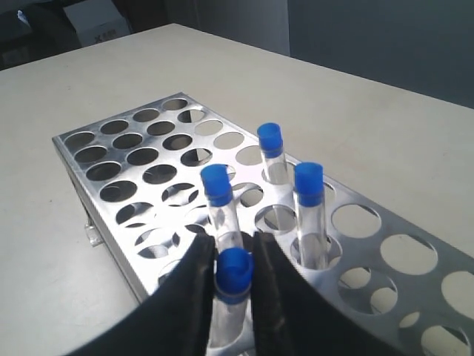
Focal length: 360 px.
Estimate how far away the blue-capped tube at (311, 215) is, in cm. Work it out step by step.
True span ~ 1.1 cm
Edges: (297, 216), (324, 215)
Apparent span = sqrt((324 - 297)**2 + (216 - 215)**2) = 27 px
Distance from the camera = focal length * true span / apparent span = 360 * 1.1 / 27 = 14.7 cm
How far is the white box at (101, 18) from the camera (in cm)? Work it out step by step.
True span ~ 18.8 cm
Edges: (74, 28), (119, 13)
Apparent span = sqrt((119 - 74)**2 + (28 - 13)**2) = 47 px
Distance from the camera = focal length * true span / apparent span = 360 * 18.8 / 47 = 144.0 cm
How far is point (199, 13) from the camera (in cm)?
152.6
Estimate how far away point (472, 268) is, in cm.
14.2
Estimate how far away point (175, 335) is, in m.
0.064
